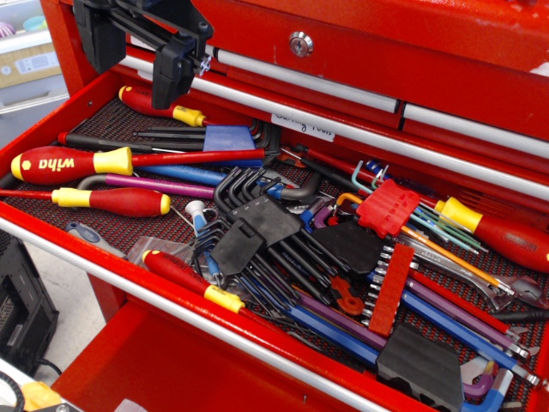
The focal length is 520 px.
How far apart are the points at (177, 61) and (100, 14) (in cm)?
6.2
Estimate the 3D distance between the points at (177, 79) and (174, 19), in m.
0.03
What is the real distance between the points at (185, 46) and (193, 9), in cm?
2.1
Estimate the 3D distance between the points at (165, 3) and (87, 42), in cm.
6.4
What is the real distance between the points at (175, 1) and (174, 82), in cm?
4.4
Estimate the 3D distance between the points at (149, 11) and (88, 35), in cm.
5.6
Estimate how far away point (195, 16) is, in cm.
28.4
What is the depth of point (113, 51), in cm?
33.9
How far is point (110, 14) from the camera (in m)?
0.30
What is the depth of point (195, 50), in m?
0.30
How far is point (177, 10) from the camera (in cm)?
28.5
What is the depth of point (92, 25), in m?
0.31
